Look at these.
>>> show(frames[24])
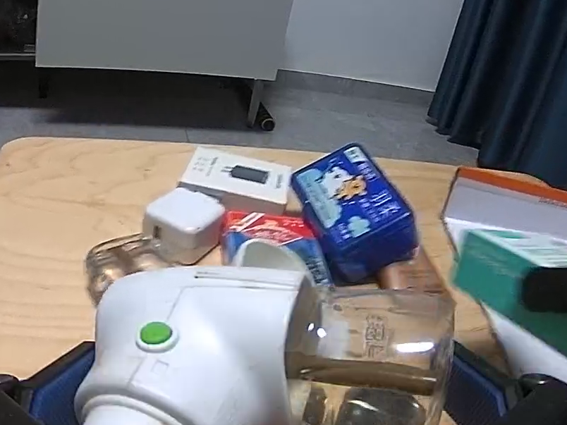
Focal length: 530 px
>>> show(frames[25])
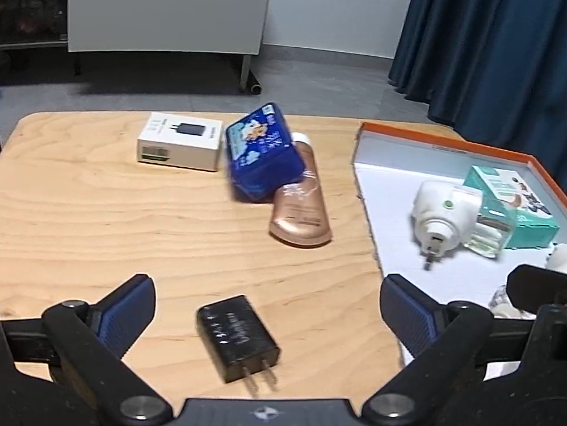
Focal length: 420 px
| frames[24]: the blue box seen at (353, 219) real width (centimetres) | 6.2 |
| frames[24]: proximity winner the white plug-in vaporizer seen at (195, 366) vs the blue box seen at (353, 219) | white plug-in vaporizer |
